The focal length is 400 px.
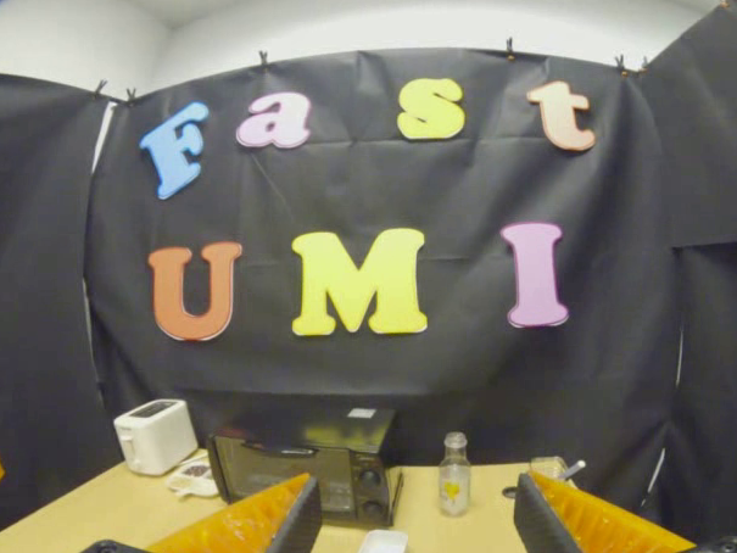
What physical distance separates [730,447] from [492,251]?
2.766 ft

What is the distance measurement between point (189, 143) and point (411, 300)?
0.898 meters

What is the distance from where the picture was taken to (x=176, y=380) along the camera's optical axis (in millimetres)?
1048

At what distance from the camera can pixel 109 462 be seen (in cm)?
94.3

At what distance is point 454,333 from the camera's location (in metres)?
0.959

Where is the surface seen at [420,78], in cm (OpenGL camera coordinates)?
(14.0, 70.6, -106.7)

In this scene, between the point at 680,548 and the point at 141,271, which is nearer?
the point at 680,548

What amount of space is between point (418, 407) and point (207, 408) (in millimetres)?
620

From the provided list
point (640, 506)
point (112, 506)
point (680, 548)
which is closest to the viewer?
point (680, 548)

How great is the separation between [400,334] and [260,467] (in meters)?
0.521

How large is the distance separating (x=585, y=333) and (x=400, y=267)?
52.9cm

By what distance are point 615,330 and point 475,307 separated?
0.396 meters

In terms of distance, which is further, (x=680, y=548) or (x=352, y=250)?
(x=352, y=250)

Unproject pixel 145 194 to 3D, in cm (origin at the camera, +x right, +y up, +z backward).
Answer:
(-73.1, 33.1, -111.3)

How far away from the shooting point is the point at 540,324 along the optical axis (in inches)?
36.27

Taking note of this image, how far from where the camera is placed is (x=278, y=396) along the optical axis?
99.6cm

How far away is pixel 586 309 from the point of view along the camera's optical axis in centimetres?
90.7

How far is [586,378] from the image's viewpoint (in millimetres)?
883

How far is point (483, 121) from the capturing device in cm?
103.1

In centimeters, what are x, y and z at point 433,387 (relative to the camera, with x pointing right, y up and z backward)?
(16.2, -31.9, -94.6)

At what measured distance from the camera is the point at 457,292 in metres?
0.978

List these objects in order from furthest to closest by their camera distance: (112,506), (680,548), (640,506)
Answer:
(640,506) → (112,506) → (680,548)
